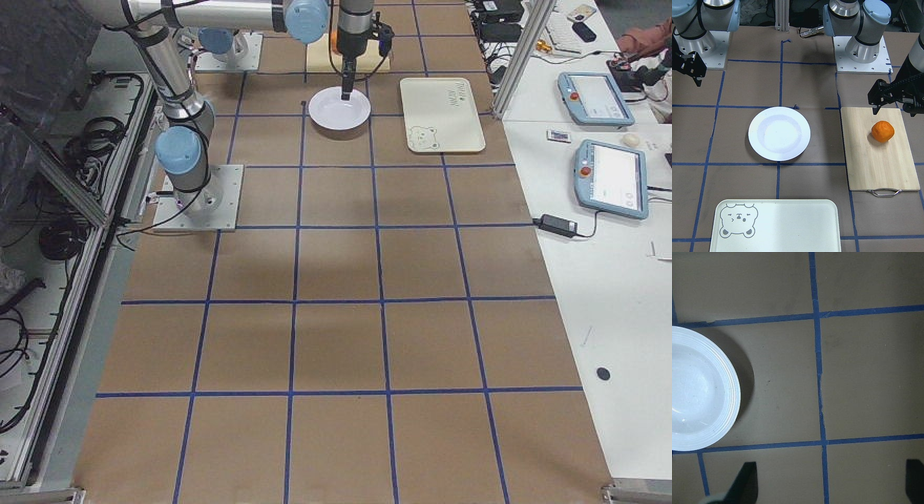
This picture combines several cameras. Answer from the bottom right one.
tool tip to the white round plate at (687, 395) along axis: 282 mm
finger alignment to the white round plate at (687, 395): 239 mm left, 0 mm up
